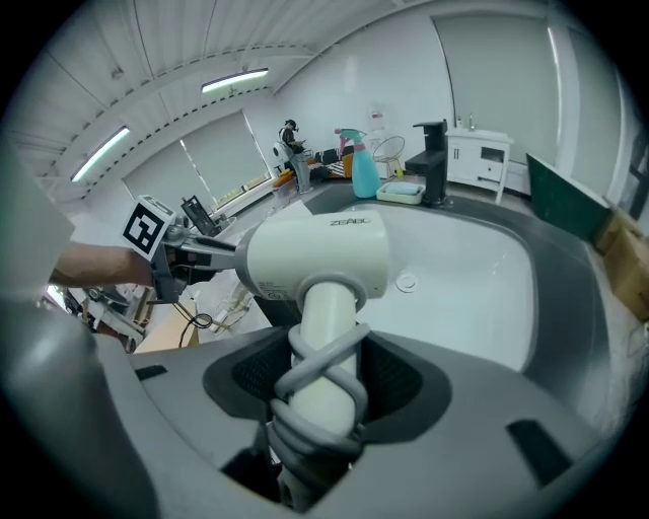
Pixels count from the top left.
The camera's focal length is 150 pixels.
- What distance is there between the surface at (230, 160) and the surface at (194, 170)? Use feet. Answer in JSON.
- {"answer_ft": 3}
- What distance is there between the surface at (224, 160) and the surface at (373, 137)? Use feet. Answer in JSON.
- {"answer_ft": 12}
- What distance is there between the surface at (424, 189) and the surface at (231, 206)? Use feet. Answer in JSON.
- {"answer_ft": 15}
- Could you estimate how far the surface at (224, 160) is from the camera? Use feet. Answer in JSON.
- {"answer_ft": 10}
